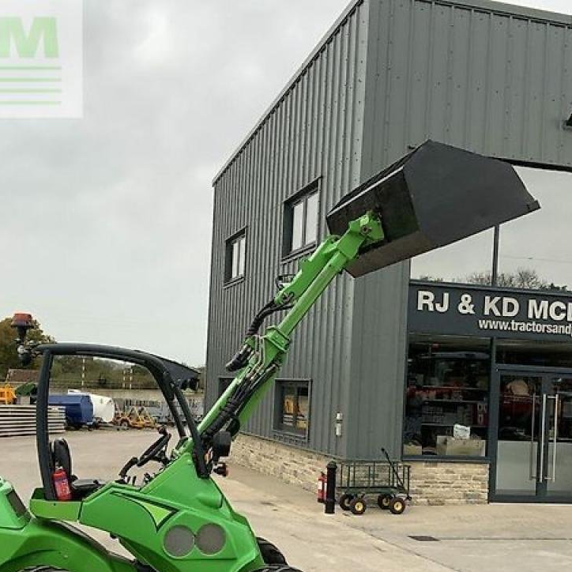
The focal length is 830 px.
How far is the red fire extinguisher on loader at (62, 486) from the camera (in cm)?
535.5
